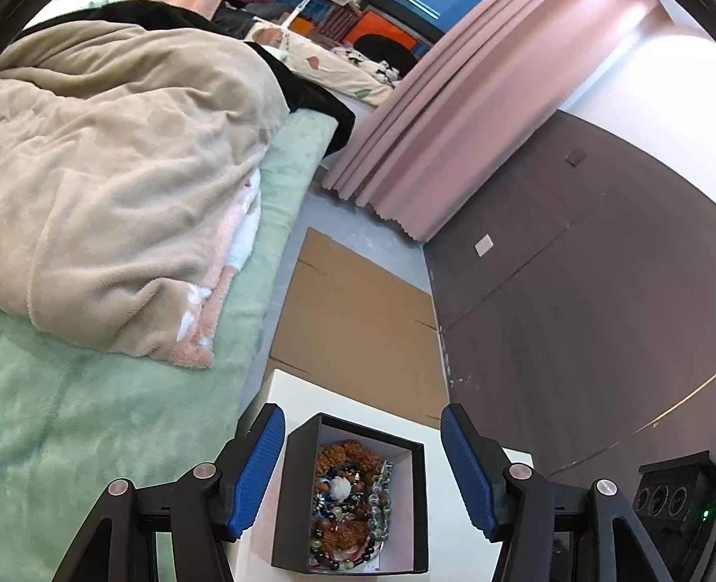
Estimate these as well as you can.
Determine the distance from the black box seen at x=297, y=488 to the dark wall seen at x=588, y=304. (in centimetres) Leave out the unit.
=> 96.0
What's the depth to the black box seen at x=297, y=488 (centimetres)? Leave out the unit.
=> 18.3
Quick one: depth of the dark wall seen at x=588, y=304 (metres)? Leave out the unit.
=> 0.777
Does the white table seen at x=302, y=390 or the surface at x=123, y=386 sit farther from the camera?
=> white table seen at x=302, y=390
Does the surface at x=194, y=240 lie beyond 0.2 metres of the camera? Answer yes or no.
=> Yes.
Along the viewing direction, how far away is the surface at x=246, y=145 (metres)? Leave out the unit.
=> 0.429
